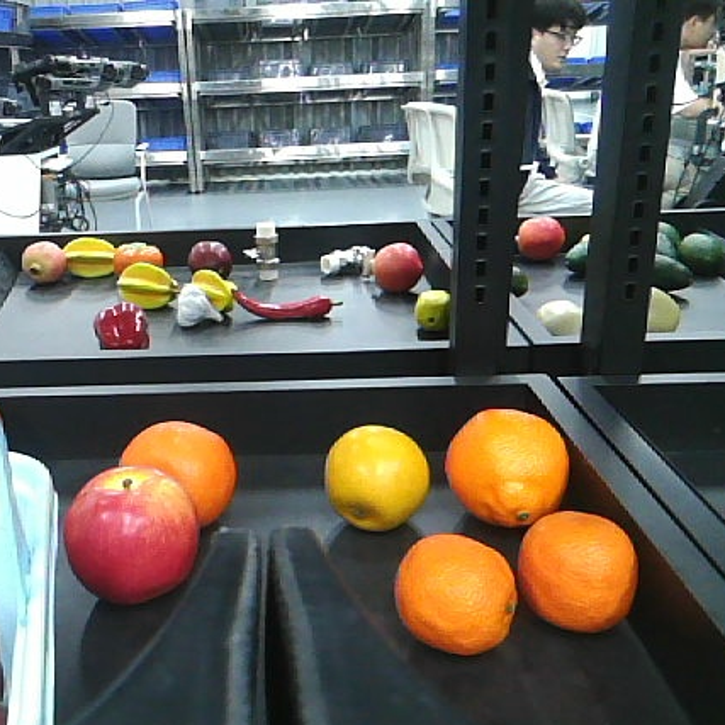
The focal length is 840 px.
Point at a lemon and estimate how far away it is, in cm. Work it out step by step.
Position in the image: (376, 467)
Opposite edges: (376, 425), (376, 530)
Apparent size = 530 - 425 = 105 px
Physical size ≈ 8.4 cm
Depth = focal length * physical size / apparent size = 840 * 8.4 / 105 = 67.2 cm
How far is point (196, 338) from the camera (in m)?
1.200
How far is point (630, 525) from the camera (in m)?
0.570
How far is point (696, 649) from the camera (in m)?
0.478
